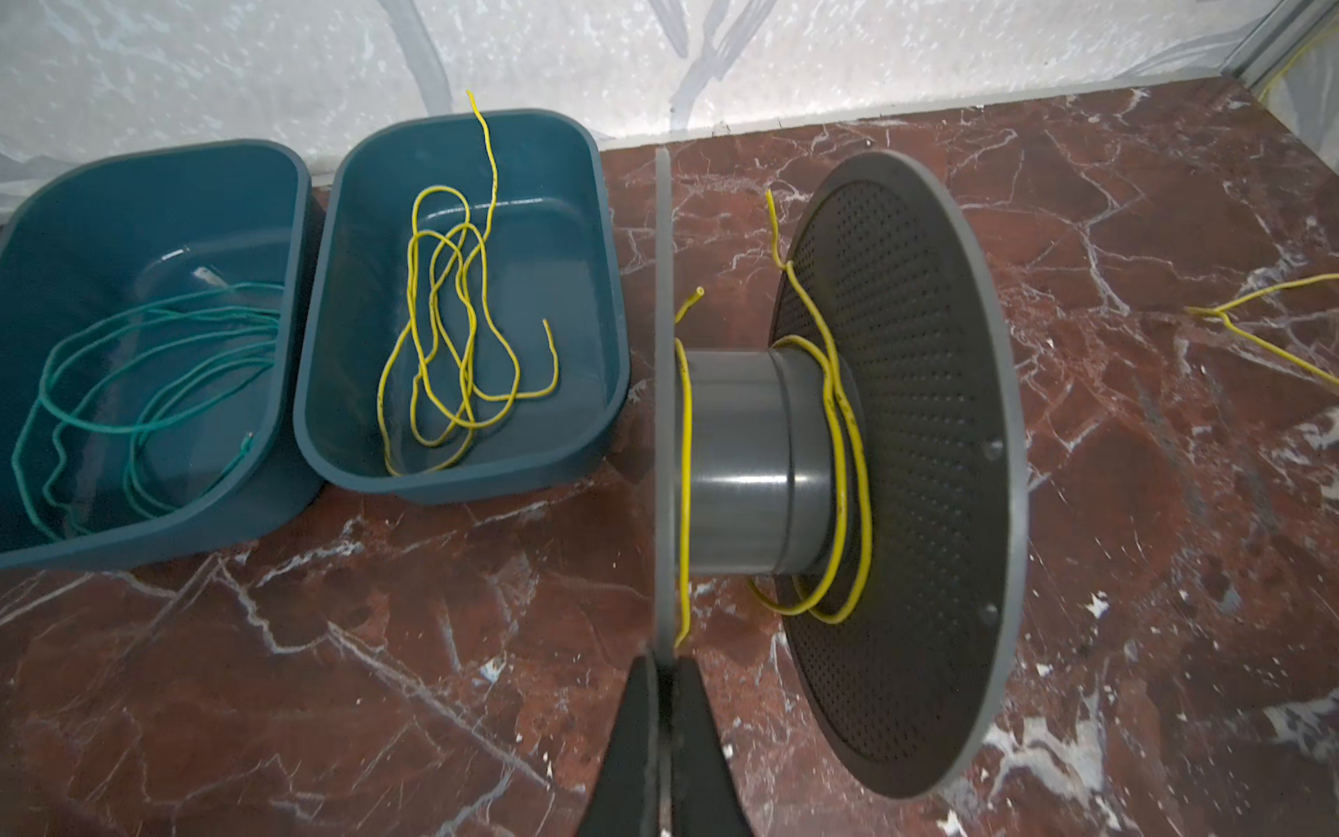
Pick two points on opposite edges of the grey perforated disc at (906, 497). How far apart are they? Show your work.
Actual span ≈ 14.4 cm
Edge pixels: (901, 797), (912, 160)
Span in pixels = √((912 - 901)² + (797 - 160)²) = 637 px
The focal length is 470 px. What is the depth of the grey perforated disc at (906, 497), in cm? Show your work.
Distance = focal length × actual span / span in pixels = 470 × 14.4 / 637 = 10.6 cm
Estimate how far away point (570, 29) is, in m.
0.362
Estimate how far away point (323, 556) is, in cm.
26.3
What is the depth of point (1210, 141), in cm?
42.4
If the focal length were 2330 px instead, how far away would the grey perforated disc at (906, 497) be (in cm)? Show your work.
Distance = focal length × actual span / span in pixels = 2330 × 14.4 / 637 = 52.7 cm
